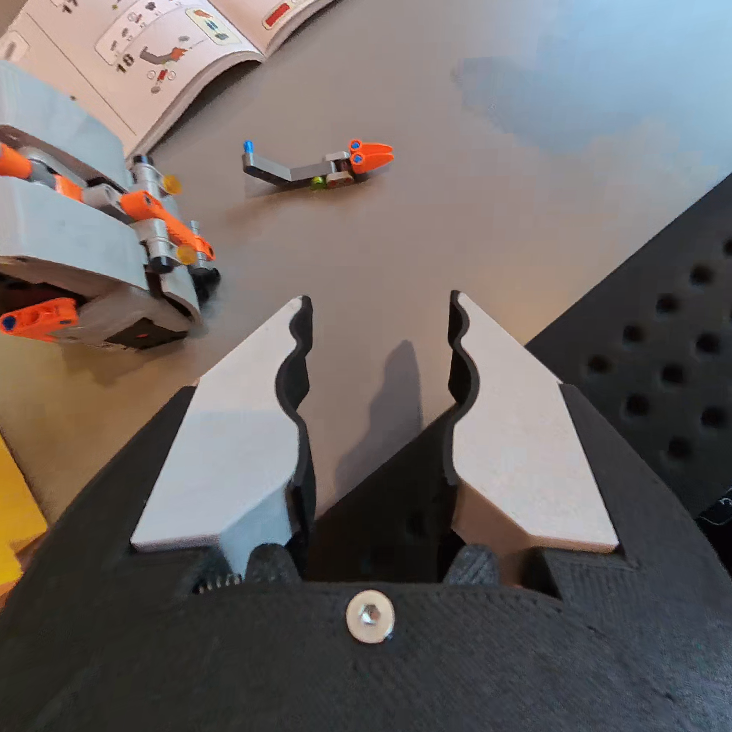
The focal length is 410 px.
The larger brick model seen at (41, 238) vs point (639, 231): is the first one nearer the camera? yes
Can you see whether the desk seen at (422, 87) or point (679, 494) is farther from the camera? the desk seen at (422, 87)
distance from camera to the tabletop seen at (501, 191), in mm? 210 mm
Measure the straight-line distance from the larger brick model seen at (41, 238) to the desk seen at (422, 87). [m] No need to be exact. 0.21 m
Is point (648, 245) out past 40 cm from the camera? no
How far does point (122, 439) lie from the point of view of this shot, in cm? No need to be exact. 22 cm
